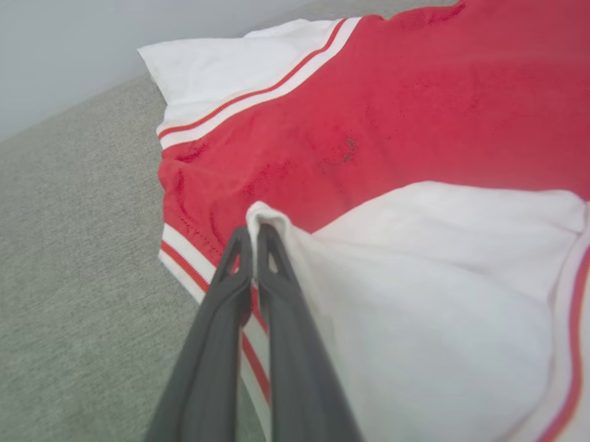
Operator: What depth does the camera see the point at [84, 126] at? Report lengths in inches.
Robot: 8 in
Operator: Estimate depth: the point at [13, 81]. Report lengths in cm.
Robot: 32 cm
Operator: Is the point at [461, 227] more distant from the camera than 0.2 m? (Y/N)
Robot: N
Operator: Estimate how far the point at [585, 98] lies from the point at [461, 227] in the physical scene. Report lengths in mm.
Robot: 117 mm
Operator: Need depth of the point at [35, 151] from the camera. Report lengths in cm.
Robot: 20 cm
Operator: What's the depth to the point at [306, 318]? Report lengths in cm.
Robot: 7 cm
